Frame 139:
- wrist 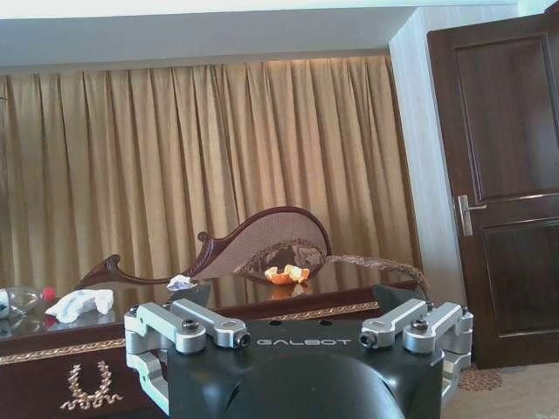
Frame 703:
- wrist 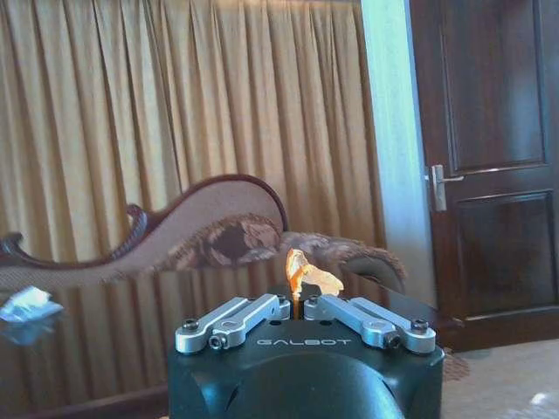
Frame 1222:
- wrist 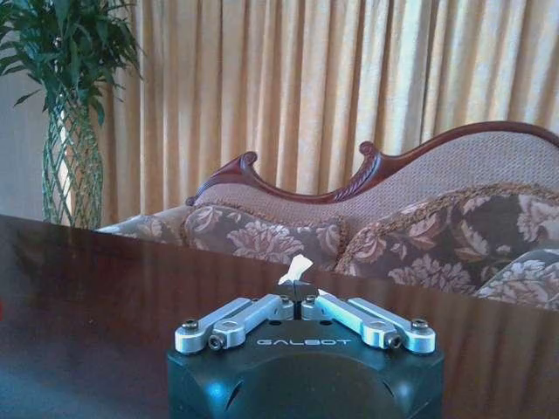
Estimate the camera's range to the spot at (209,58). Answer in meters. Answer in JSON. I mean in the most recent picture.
{"value_m": 2.19}
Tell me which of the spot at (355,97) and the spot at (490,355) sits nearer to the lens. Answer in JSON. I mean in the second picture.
{"value": "spot at (490,355)"}
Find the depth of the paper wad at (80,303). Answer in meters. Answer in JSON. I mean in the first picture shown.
{"value_m": 0.64}
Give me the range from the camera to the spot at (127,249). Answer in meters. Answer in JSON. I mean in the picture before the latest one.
{"value_m": 1.75}
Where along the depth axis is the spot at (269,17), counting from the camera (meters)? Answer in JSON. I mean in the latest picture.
{"value_m": 2.02}
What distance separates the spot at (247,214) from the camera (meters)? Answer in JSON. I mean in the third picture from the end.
{"value_m": 2.74}
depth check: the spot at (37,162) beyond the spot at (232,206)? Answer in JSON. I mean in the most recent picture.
{"value": true}
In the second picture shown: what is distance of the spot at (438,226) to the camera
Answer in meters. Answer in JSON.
{"value_m": 1.76}
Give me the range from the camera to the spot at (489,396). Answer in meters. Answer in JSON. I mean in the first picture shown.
{"value_m": 1.66}
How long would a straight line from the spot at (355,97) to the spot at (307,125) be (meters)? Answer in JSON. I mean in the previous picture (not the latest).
{"value_m": 0.45}
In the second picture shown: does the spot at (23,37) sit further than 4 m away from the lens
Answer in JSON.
{"value": false}
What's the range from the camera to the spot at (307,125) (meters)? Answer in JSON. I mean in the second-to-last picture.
{"value_m": 2.57}
